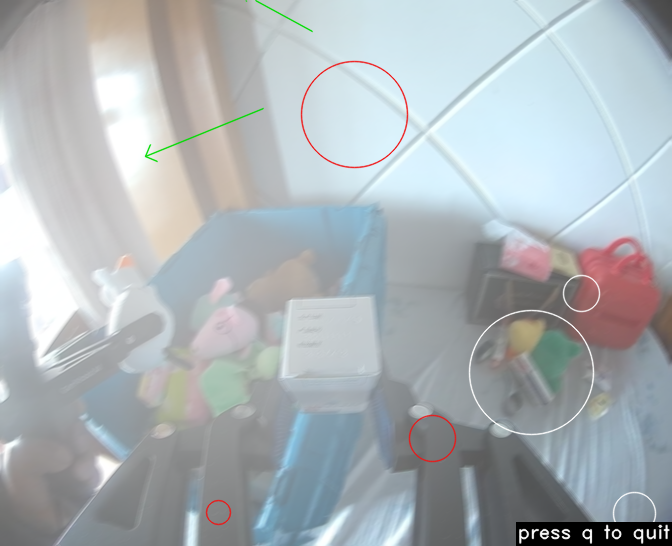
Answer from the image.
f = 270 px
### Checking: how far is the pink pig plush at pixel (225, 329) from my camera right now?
40.7 cm

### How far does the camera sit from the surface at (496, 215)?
56.7 cm

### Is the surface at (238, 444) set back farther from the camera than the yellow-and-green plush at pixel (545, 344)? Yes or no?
no

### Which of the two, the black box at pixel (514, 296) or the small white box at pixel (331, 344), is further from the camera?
the black box

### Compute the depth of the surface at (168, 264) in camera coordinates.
47.0 cm

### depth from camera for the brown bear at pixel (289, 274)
59.7 cm

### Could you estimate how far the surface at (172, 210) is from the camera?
62.0 cm

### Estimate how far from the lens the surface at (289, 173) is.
65.6 cm

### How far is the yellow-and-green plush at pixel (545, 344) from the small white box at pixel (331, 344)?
58.3 cm

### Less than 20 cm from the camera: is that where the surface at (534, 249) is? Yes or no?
no

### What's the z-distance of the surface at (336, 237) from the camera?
60.0 cm

